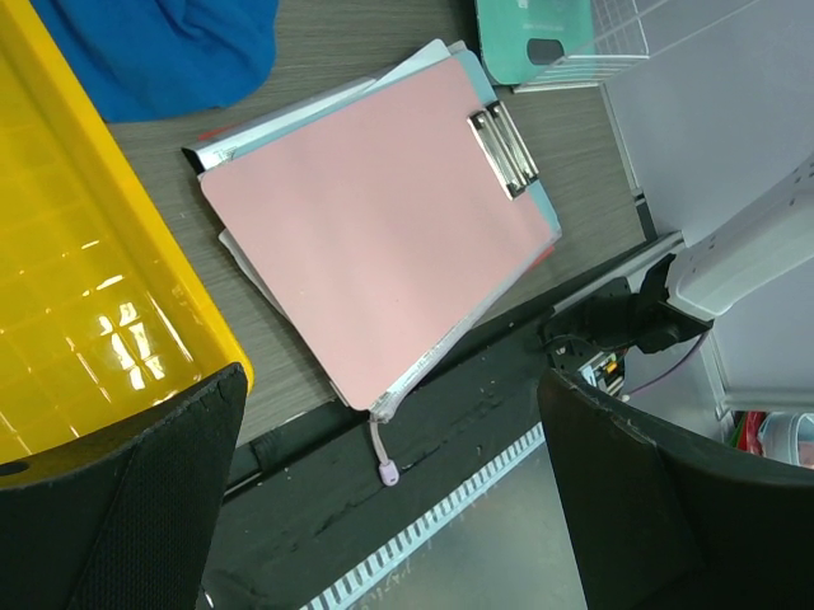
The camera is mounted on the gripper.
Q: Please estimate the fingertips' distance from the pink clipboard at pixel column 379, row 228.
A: 30.5 centimetres.
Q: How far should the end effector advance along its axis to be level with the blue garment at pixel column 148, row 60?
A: 25.9 centimetres.
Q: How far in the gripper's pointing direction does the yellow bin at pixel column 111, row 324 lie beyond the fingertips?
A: 12.2 centimetres.
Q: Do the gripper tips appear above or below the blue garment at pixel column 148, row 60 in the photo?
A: Below.
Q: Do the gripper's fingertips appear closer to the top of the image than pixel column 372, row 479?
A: Yes.
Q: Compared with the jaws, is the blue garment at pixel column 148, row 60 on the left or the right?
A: Left.
